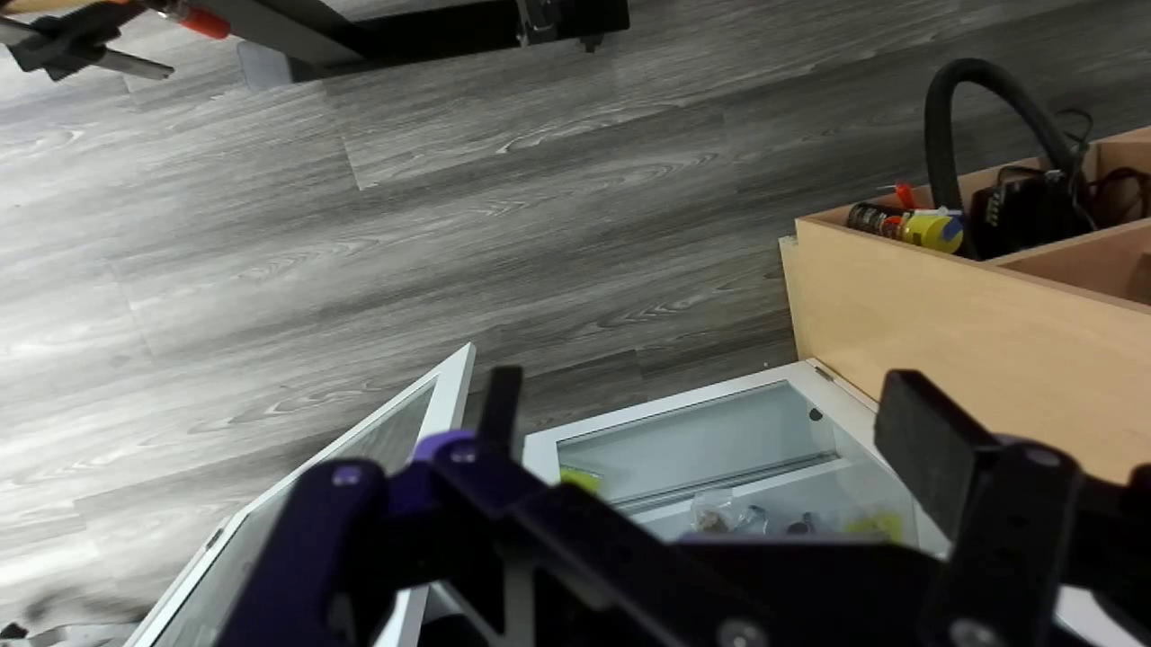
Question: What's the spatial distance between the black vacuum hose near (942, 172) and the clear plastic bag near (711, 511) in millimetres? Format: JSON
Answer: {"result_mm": 672}

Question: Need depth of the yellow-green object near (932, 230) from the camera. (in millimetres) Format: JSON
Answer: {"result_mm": 1027}

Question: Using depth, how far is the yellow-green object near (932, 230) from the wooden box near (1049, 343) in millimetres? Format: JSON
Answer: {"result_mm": 382}

